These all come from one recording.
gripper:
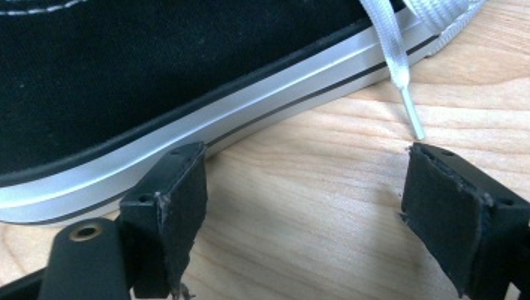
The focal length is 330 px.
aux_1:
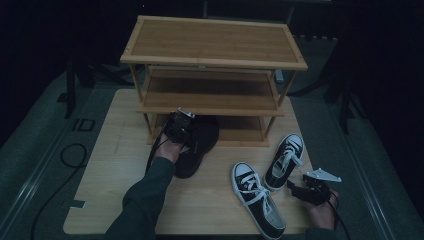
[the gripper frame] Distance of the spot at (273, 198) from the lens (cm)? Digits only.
10.9
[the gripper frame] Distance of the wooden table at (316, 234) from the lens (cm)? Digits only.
10.2
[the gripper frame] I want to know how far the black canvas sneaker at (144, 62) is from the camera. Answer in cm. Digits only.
8.0
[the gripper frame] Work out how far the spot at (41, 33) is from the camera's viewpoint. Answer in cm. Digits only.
6.8
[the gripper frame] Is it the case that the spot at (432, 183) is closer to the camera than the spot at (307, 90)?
yes
